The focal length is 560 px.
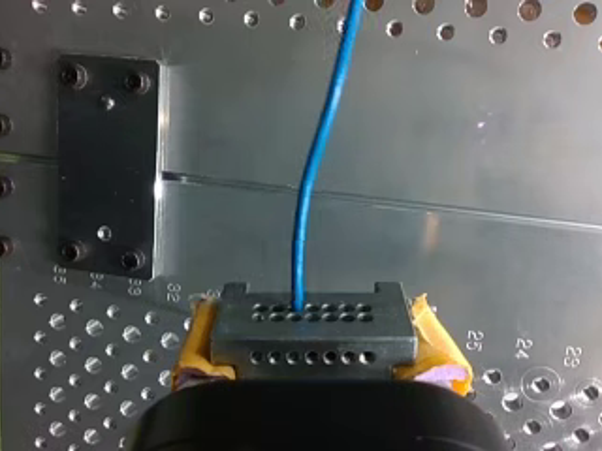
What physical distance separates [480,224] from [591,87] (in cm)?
6.6

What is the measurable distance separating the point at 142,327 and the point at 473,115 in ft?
0.594

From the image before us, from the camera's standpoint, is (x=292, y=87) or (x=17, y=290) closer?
(x=292, y=87)

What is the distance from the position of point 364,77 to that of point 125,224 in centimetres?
12.7

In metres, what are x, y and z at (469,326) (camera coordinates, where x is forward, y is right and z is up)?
(0.244, 0.073, -0.044)

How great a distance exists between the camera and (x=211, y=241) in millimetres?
262

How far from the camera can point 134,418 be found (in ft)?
0.938

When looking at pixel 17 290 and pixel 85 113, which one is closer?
pixel 85 113

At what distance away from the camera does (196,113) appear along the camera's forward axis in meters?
0.253

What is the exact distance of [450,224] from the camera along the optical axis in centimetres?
23.9

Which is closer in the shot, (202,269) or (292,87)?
(292,87)

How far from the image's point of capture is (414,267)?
24.5 cm

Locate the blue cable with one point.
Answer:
[309, 179]

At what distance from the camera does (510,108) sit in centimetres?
22.7

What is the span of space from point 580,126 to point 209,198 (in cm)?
15.7

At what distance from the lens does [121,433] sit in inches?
11.37

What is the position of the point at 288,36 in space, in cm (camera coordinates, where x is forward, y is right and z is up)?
(23.9, -0.5, 7.9)

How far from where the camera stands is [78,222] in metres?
0.270
